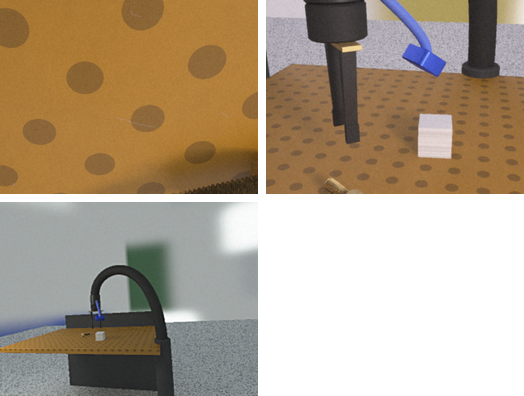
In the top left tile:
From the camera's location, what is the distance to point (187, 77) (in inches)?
5.95

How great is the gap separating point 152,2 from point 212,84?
0.050 meters

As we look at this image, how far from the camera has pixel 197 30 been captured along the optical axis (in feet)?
0.457

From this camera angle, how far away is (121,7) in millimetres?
130

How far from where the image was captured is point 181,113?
162mm

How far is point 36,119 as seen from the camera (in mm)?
154

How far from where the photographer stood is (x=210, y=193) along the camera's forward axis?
174mm

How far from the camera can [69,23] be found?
0.131 metres

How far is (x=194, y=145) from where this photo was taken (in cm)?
17.5

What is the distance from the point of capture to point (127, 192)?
0.625ft

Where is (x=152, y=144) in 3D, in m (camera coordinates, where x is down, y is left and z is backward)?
(0.025, -0.012, -0.171)

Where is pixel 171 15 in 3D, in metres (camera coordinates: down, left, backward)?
(-0.033, -0.017, -0.134)

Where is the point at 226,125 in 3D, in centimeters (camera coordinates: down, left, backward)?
(1.5, -4.9, -17.0)
